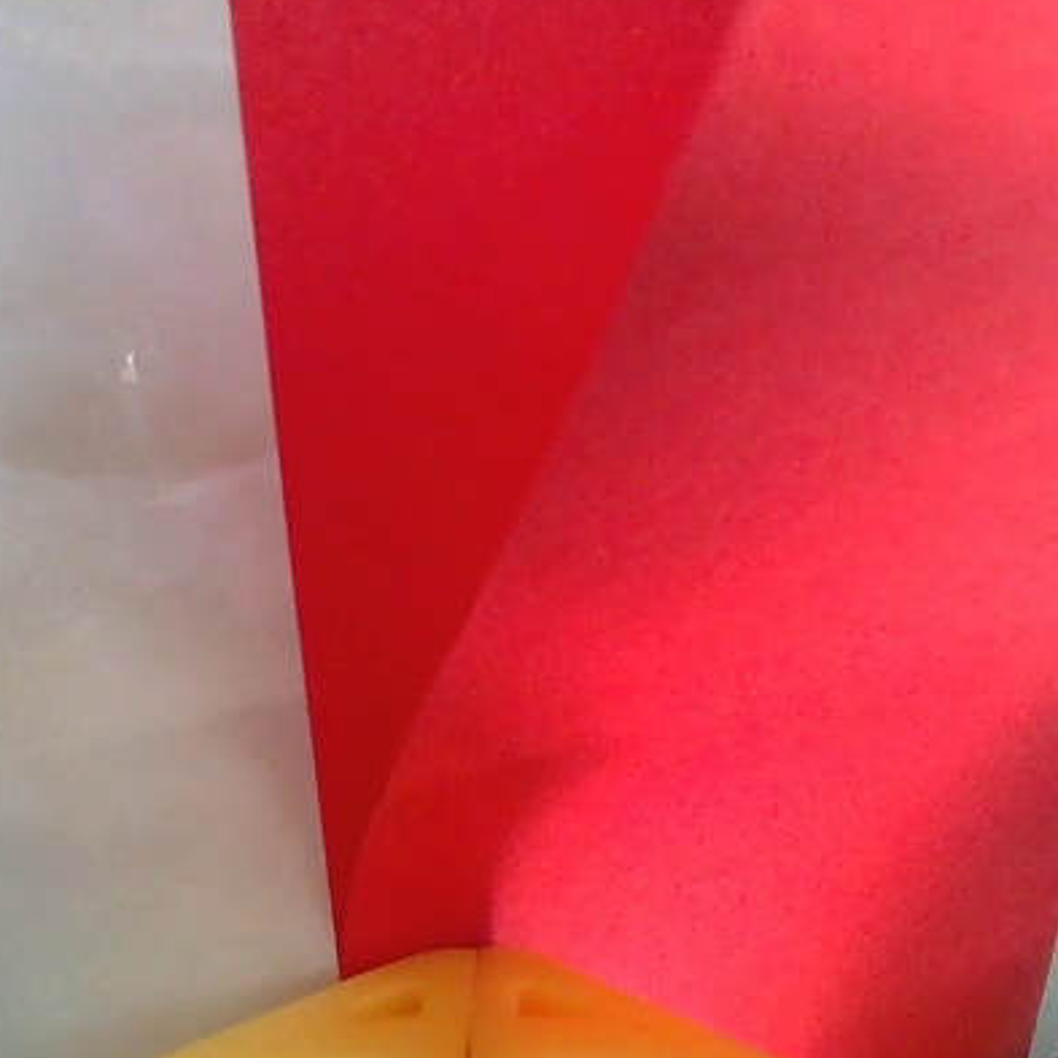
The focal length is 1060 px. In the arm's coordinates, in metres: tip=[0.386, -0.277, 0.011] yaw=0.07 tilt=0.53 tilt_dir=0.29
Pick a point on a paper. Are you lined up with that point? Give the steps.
Paper: at (773, 502)
Going straight down, the gripper lands at: (468, 1003)
Offset right in the image ≈ 0.026 m
Offset up in the image ≈ 0.043 m
Image right, in the arm's axes = (cos(yaw), sin(yaw)) = (cos(0.07), sin(0.07)) = (0.998, 0.070)
Image up, in the arm's axes = (-sin(yaw), cos(yaw)) = (-0.070, 0.998)
Move = offset right * image right + offset up * image up = 0.026 * (0.998, 0.070) + 0.043 * (-0.070, 0.998) = (0.023, 0.045) m
Goal = tip + move = (0.386, -0.277) + (0.023, 0.045) = (0.409, -0.232) m
Length of the move = sqrt(0.023^2 + 0.045^2) = 0.051 m
Lined up (within 0.02 m)? 0.051 >= 0.02, so no
